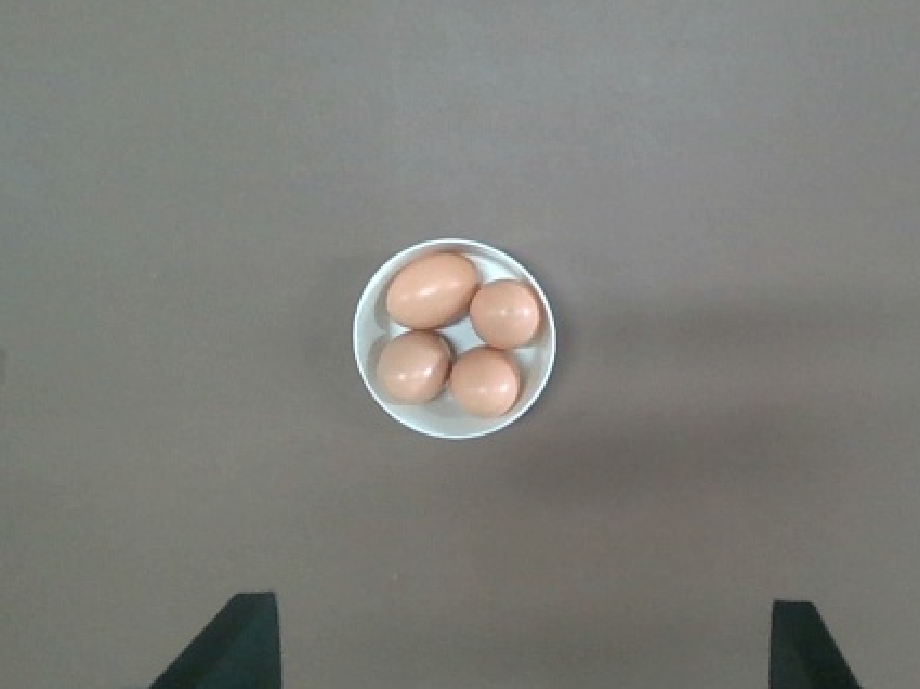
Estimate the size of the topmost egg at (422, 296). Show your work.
Actual size ≈ 5.8 cm
Opposite edges: (389, 313), (476, 269)
Size in pixels = sqrt((476 - 389)^2 + (313 - 269)^2) = 97 px
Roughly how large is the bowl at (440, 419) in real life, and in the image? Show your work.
Actual size ≈ 12.1 cm
Opposite edges: (383, 266), (527, 410)
Size in pixels = sqrt((527 - 383)^2 + (410 - 266)^2) = 204 px
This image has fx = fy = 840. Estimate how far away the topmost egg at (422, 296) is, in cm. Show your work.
Depth = focal length * actual size / size in pixels = 840 * 5.8 / 97 = 50.2 cm
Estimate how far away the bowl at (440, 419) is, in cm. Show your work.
Depth = focal length * actual size / size in pixels = 840 * 12.1 / 204 = 49.8 cm
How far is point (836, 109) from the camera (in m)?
0.517
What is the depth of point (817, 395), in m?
0.544
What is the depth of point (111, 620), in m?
0.569
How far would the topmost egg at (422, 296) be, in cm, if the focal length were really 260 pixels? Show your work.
Depth = focal length * actual size / size in pixels = 260 * 5.8 / 97 = 15.5 cm
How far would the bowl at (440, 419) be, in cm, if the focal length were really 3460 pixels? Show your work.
Depth = focal length * actual size / size in pixels = 3460 * 12.1 / 204 = 205.2 cm
